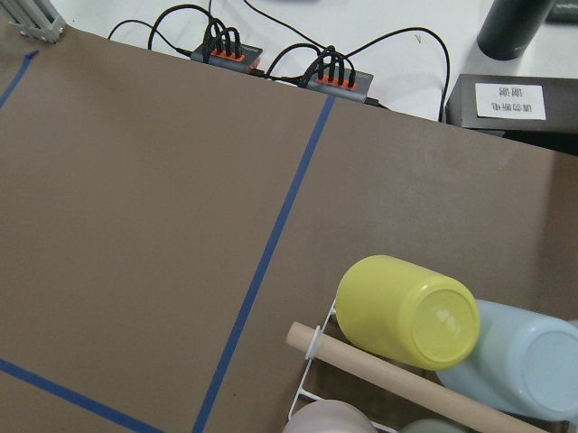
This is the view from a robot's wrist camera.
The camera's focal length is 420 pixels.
Please, the length of the yellow cup in m?
0.103 metres
Measure the width of the yellow cup from the image. Report lengths in m.
0.060 metres
Camera-to-yellow cup range in m?
0.244 metres
So how far is the yellow cup seen at (x=406, y=311) from the wooden rod seen at (x=397, y=383) in m?
0.041 metres
